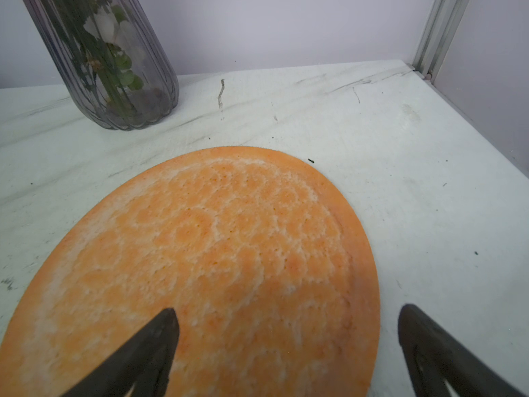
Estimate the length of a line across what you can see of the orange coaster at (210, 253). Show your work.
Actual span: about 21.8 cm
Edge pixels: (38, 271), (375, 271)
Apparent span = 375 - 38 = 337 px
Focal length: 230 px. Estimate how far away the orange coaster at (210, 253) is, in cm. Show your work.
Distance from the camera = focal length * actual span / apparent span = 230 * 21.8 / 337 = 14.9 cm
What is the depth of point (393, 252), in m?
0.163
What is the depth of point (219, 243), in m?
0.160
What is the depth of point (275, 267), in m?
0.150
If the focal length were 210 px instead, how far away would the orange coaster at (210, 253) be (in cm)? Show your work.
Distance from the camera = focal length * actual span / apparent span = 210 * 21.8 / 337 = 13.6 cm
